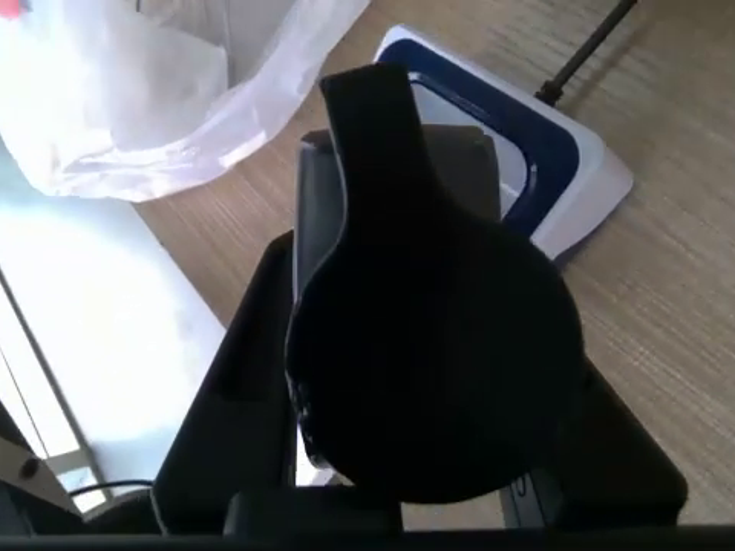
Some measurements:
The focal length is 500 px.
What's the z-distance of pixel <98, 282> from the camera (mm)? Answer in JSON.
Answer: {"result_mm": 1657}
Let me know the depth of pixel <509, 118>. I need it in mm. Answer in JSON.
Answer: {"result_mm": 164}
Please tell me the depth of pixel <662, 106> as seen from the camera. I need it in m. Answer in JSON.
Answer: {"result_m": 0.197}
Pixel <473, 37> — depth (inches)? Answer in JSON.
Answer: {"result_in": 9.2}
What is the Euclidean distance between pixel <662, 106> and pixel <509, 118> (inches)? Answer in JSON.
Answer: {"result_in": 3.0}
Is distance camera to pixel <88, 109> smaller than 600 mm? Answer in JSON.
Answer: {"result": true}
